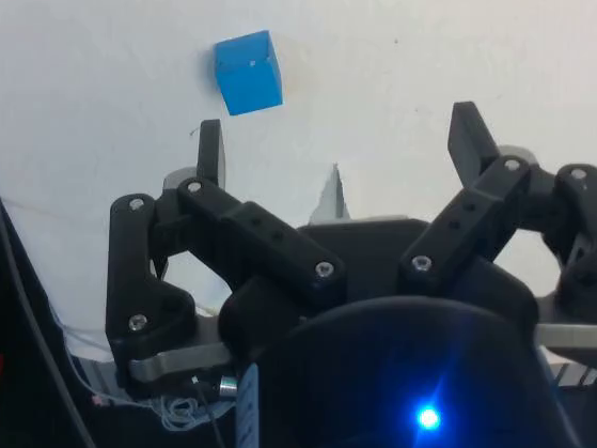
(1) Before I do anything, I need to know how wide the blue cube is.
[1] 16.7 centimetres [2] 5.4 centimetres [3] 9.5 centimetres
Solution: 2
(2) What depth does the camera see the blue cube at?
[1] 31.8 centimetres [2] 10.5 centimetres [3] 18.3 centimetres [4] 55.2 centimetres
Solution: 4
